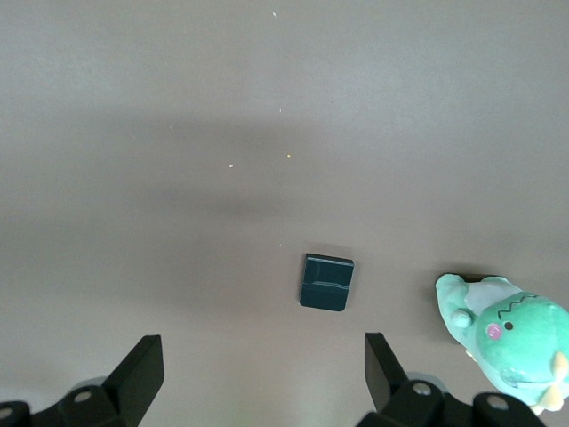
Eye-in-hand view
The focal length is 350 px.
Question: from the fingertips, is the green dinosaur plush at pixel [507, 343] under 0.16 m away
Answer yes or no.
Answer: No

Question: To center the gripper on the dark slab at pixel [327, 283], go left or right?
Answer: right

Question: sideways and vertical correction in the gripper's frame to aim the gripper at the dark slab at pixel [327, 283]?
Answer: Right: 0.076 m, down: 0.085 m

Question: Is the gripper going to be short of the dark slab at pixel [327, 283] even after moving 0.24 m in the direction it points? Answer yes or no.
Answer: Yes

